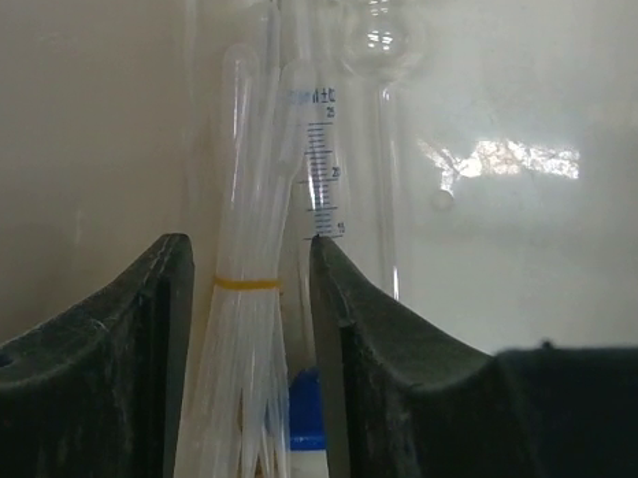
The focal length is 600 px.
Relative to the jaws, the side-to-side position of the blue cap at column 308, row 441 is 1.8 cm to the right.
